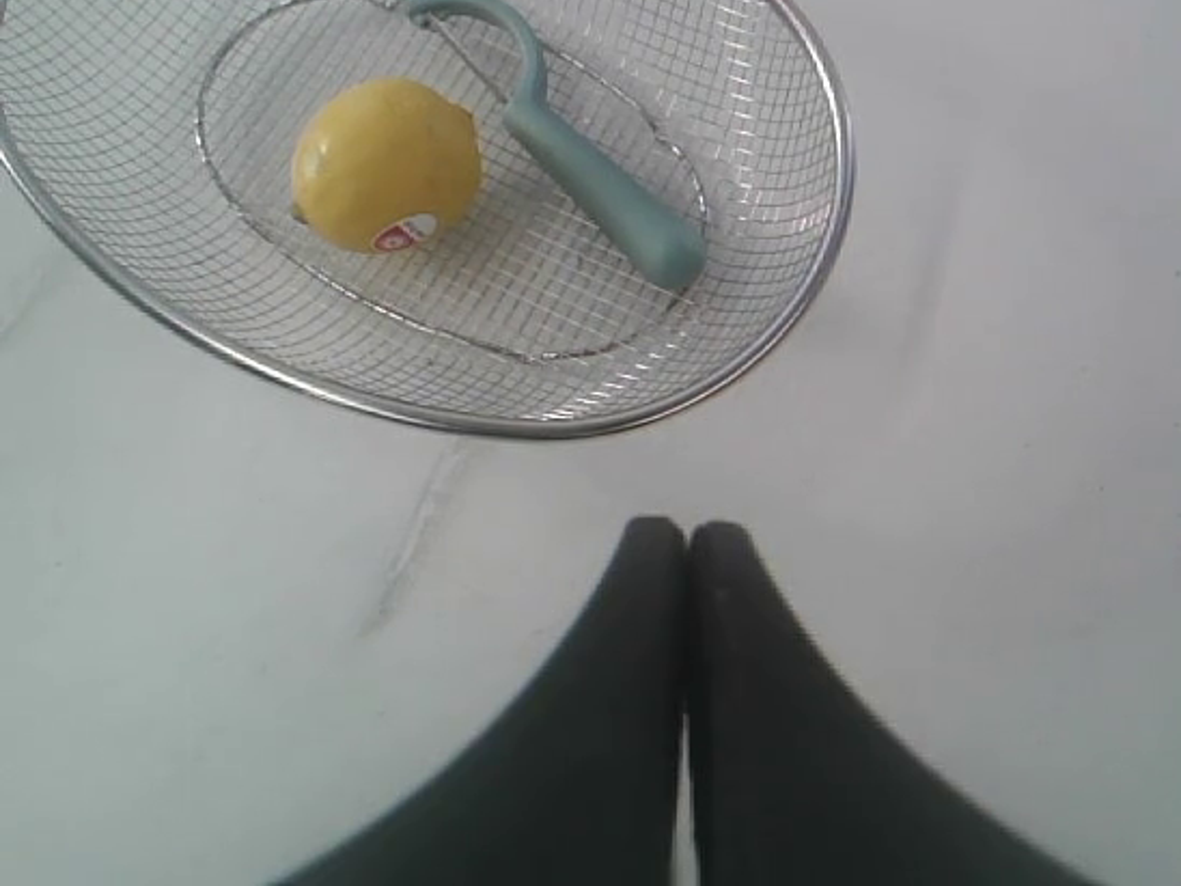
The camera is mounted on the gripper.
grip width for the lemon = 6.3cm.
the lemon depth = 35.8cm.
